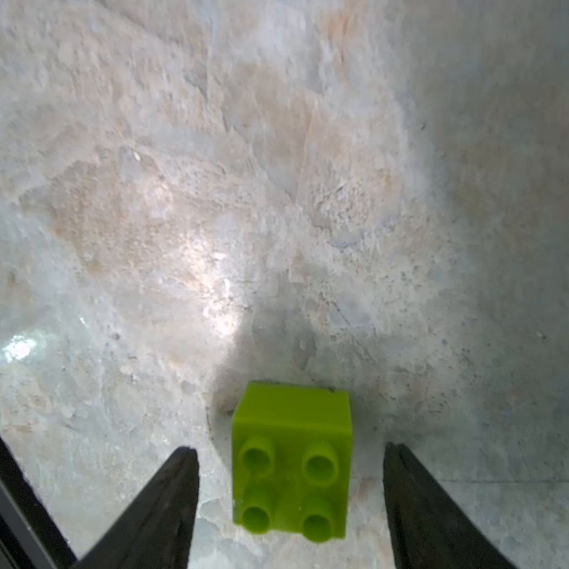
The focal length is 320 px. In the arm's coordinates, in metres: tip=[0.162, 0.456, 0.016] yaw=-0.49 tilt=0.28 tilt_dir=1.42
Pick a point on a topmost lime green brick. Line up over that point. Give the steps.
Topmost lime green brick: pixel (290, 423)
Going straight down, the gripper lands at: (286, 463)
Offset right in the picture: about 0.002 m
Offset up in the picture: about 0.018 m
Picture right, in the arm's axes = (cos(yaw), sin(yaw)) = (cos(-0.49), sin(-0.49)) = (0.882, -0.471)
Picture up, in the arm's axes = (-sin(yaw), cos(yaw)) = (0.471, 0.882)
Move = offset right * picture right + offset up * picture up = 0.002 * (0.882, -0.471) + 0.018 * (0.471, 0.882) = (0.010, 0.015) m
Goal = tip + move = (0.162, 0.456) + (0.010, 0.015) = (0.172, 0.471) m
Length of the move = sqrt(0.010^2 + 0.015^2) = 0.018 m
Lined up before moving (within 0.02 m)? 0.018 < 0.02, so yes
